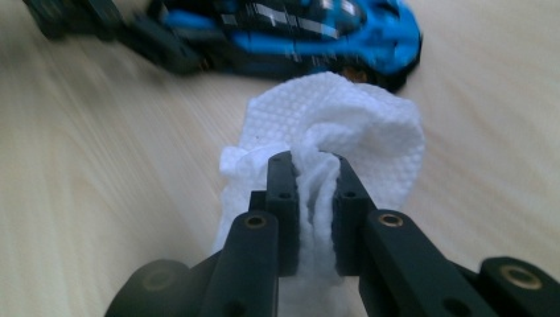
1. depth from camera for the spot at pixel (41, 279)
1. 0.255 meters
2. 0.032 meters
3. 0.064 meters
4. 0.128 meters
4. 0.128 meters
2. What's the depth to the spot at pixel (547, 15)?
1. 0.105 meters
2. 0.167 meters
2. 0.167 meters
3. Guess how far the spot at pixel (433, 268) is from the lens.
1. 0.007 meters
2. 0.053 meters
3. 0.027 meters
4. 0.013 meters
2. 0.053 meters
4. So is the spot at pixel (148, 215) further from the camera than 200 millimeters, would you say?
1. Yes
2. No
2. No
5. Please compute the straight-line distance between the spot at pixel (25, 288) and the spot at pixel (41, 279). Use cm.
0.7 centimeters
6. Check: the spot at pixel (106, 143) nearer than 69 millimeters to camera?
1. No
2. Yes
1. No
